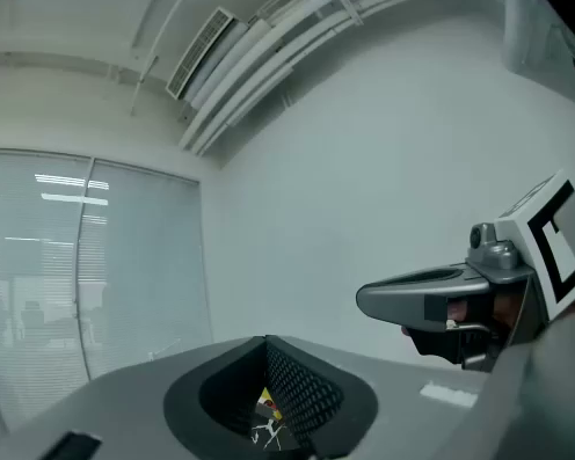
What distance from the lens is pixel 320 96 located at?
1.304 m

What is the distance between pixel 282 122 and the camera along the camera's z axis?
1528 millimetres

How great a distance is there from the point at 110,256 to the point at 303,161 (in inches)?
65.91

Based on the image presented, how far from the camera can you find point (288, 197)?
136.5cm

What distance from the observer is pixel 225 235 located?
1802mm

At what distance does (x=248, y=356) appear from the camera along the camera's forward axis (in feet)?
0.255

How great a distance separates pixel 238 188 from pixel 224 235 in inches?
20.97

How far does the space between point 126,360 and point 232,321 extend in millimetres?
1007

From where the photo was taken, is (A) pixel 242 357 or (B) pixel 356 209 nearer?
(A) pixel 242 357

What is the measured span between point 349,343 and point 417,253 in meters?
0.644

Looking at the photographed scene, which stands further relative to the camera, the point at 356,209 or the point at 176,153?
the point at 176,153

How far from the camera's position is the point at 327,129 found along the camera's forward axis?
4.037 ft

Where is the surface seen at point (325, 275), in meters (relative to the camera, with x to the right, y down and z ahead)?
(0.244, 0.286, 1.092)

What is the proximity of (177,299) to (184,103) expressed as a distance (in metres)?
2.299

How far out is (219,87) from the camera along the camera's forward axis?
1227 millimetres

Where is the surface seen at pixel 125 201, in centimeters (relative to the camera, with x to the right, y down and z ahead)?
(-137.2, -28.4, 114.0)

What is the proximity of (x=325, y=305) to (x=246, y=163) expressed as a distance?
1.530 meters

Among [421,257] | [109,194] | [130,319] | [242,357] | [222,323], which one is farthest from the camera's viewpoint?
[222,323]

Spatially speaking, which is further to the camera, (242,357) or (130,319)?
(130,319)

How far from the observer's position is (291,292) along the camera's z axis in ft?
3.980

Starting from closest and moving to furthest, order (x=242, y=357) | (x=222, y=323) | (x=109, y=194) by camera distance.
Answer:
1. (x=242, y=357)
2. (x=109, y=194)
3. (x=222, y=323)

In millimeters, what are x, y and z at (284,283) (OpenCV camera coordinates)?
(-18, 397, 1262)

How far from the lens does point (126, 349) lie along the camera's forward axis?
80.5 centimetres
